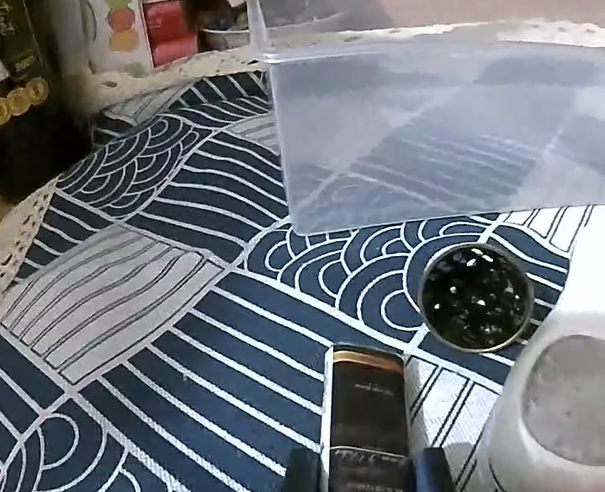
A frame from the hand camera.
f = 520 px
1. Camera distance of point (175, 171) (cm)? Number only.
24.6
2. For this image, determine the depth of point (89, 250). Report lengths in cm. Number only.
20.4
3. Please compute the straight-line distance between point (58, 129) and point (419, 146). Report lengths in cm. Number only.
20.5
